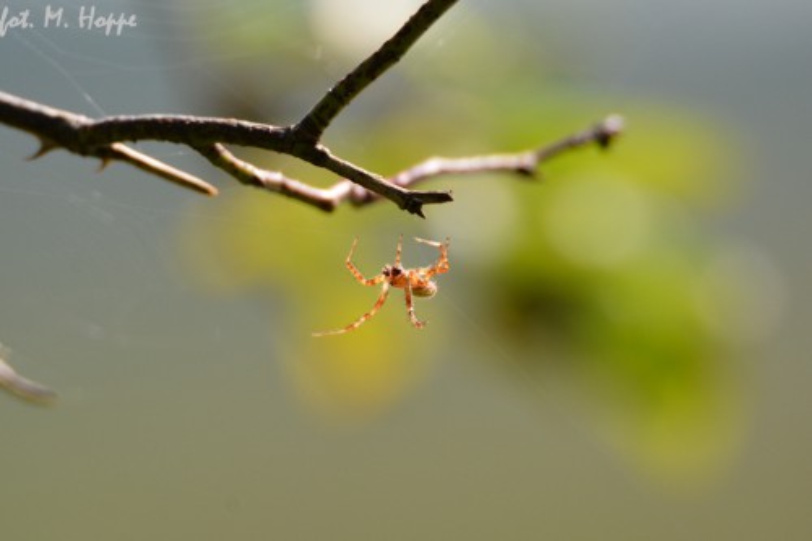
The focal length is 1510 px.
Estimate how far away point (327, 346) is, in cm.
17.6
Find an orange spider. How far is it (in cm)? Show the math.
Location: (400, 281)
Opposite edges: (314, 333), (447, 255)
Span in the image = √((447 - 314)² + (333 - 255)²) = 154 px
True span ≈ 1.8 cm
Depth = focal length × true span / span in the image = 1510 × 1.8 / 154 = 17.6 cm
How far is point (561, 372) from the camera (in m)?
0.153
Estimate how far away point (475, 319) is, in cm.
16.1
